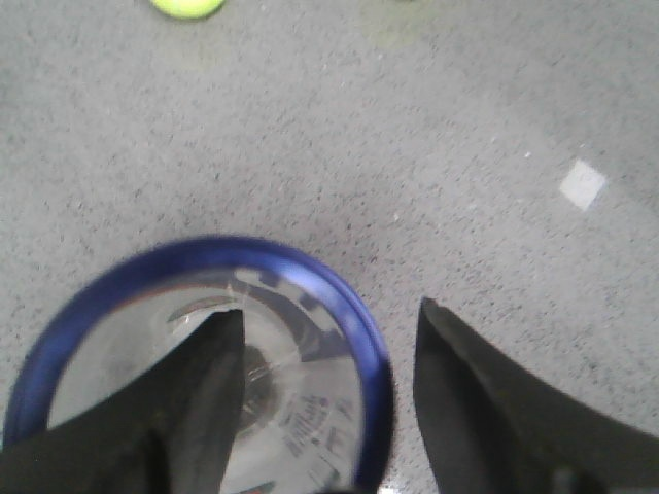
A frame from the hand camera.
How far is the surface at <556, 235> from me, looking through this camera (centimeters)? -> That's 37.2 cm.
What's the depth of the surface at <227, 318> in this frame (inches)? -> Roughly 4.3 in.
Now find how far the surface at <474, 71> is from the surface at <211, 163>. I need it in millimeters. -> Looks like 226 mm.
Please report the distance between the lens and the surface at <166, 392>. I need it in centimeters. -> It's roughly 8.0 cm from the lens.
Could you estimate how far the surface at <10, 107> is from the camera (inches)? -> Around 13.5 in.
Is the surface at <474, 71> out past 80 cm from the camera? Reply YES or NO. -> NO.
